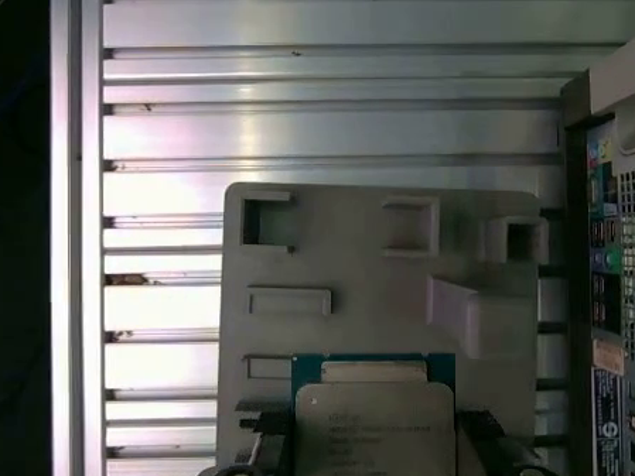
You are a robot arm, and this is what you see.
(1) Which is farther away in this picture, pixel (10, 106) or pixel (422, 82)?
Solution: Pixel (10, 106)
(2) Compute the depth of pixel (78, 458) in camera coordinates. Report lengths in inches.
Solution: Approximately 15.5 inches
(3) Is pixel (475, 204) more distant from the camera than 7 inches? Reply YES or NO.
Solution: YES
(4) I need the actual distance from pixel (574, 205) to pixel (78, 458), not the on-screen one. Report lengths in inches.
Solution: Approximately 14.9 inches
